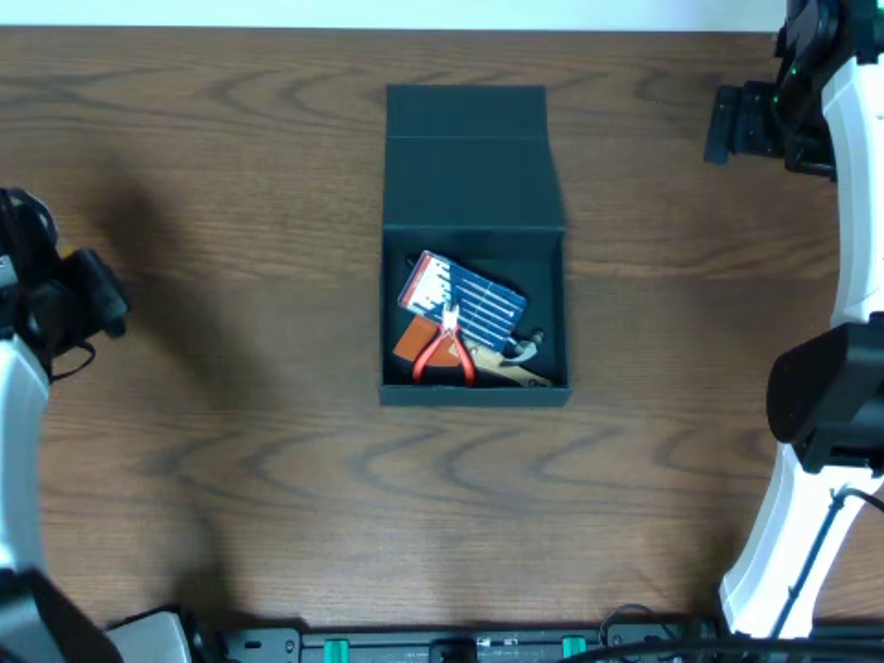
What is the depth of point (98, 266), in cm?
71.6
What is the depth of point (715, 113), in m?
0.755
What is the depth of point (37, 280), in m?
0.672
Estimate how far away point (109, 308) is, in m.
0.723
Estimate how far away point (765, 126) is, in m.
0.720
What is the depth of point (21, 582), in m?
0.402
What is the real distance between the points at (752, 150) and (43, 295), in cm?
58.0
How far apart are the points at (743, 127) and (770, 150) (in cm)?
3.0
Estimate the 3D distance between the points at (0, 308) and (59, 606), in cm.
21.2
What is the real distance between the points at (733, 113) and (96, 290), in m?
0.580
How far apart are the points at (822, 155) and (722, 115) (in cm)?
9.3
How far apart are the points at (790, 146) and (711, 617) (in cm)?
40.7
